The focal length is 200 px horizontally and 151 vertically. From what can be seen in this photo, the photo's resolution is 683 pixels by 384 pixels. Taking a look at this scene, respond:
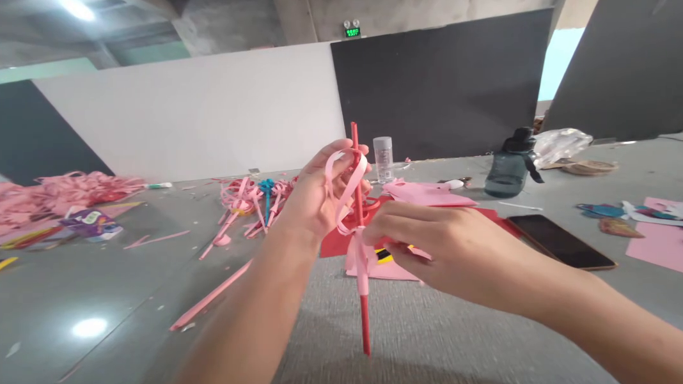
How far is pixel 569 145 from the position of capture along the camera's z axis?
58.3 centimetres

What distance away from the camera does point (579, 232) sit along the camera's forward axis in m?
0.36

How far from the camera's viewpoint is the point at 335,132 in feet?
2.91

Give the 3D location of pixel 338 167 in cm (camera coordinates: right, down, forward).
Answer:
(-0.2, -3.5, 22.5)

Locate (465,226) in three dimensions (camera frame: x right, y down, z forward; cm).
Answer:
(8.1, 3.0, 12.4)

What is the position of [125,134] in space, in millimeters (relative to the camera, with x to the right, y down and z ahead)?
(-1168, -415, 1212)

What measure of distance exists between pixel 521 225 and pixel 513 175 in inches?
7.14

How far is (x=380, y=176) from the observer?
67.9 cm

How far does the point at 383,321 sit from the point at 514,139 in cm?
55.1

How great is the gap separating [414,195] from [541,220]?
11.35 inches

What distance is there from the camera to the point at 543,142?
0.61m

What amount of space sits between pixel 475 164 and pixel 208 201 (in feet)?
3.50

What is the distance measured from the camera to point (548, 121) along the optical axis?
0.70 meters

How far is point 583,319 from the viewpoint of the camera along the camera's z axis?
0.10 m

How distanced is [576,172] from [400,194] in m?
0.55

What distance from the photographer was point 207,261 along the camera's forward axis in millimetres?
469

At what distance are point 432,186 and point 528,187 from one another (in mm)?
264

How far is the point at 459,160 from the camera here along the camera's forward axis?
32.64 inches
